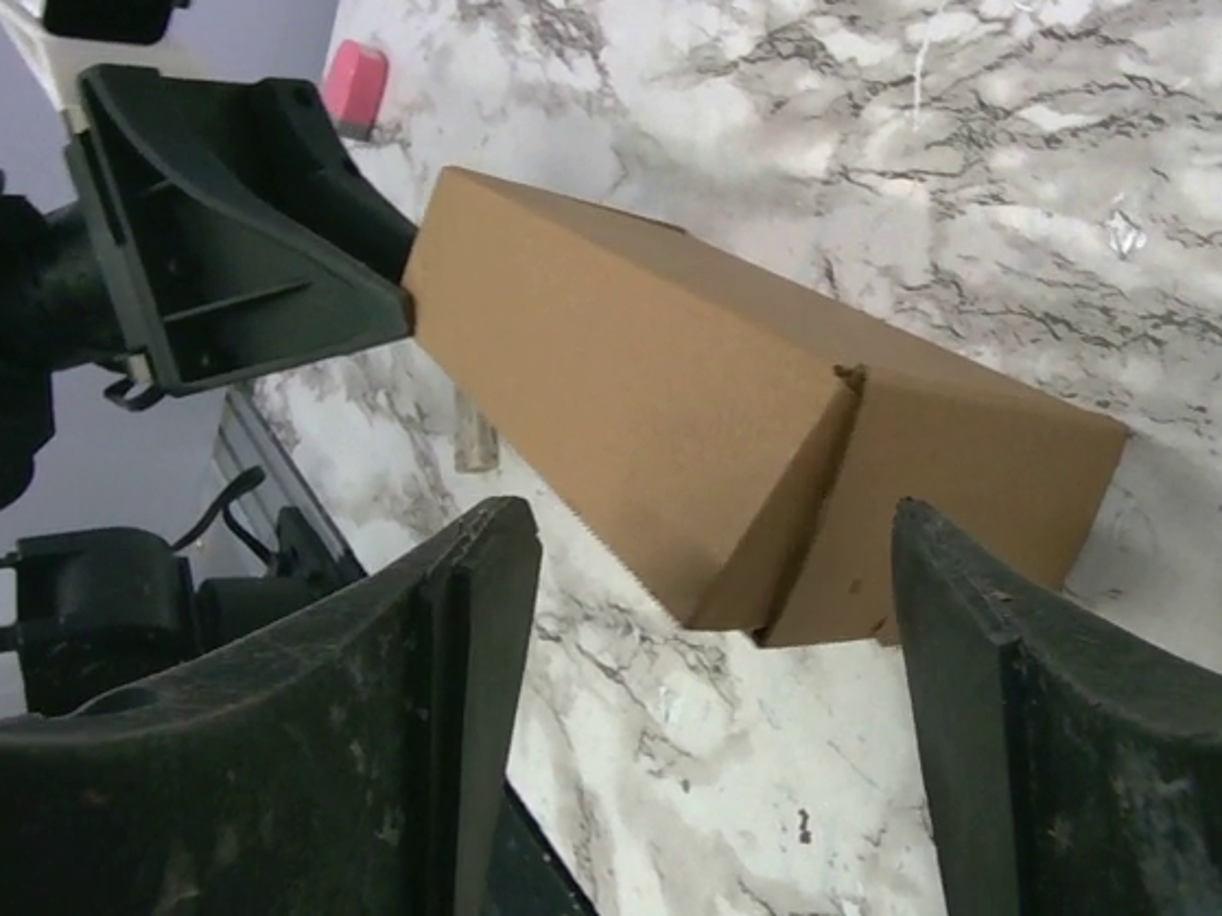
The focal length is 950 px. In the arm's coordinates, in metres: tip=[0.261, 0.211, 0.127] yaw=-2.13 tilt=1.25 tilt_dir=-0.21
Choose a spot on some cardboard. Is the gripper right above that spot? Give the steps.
Cardboard: at (729, 414)
Going straight down, the gripper lands at: (761, 521)
Offset right in the image ≈ -0.008 m
Offset up in the image ≈ 0.020 m
Image right, in the arm's axes = (cos(yaw), sin(yaw)) = (cos(-2.13), sin(-2.13)) = (-0.531, -0.848)
Image up, in the arm's axes = (-sin(yaw), cos(yaw)) = (0.848, -0.531)
Move = offset right × image right + offset up × image up = -0.008 × (-0.531, -0.848) + 0.020 × (0.848, -0.531) = (0.021, -0.004) m
Target = tip + move = (0.261, 0.211) + (0.021, -0.004) = (0.282, 0.207) m
Length of the move = √(0.021² + (-0.004)²) = 0.021 m
Lined up (within 0.02 m)? 0.021 ≥ 0.02, so no
